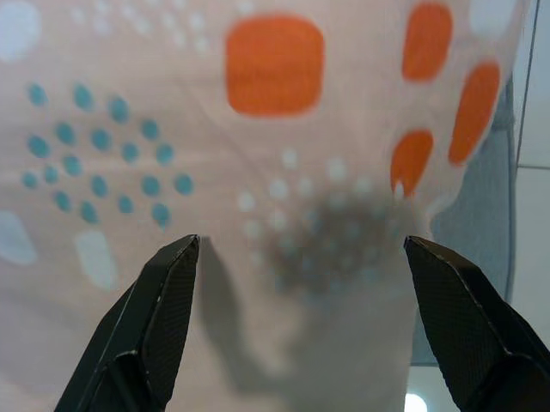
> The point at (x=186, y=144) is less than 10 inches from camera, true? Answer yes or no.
yes
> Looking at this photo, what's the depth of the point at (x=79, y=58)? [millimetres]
107 millimetres
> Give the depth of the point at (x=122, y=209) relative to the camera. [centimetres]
12.5 centimetres
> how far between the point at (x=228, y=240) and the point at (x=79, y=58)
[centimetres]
7.6 centimetres
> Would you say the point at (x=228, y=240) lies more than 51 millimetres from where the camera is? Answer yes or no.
yes
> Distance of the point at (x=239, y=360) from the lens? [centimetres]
14.7 centimetres
